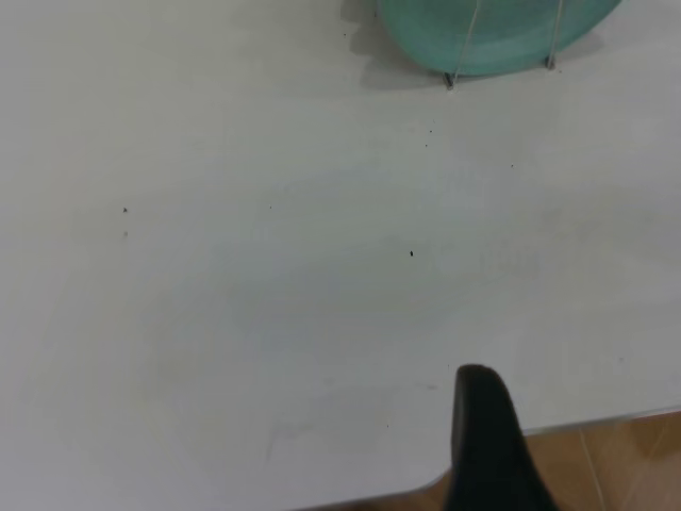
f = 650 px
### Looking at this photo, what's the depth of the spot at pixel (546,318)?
around 43.4 centimetres

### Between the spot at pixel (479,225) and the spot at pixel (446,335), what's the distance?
around 8.8 centimetres

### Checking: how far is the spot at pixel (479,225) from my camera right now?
around 46.7 centimetres

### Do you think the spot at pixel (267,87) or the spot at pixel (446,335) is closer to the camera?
the spot at pixel (446,335)

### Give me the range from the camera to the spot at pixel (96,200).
around 48.9 centimetres

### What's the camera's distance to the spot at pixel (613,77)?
around 52.3 centimetres

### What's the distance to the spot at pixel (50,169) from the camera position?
around 50.3 centimetres

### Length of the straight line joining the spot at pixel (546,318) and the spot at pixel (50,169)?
around 38.1 centimetres

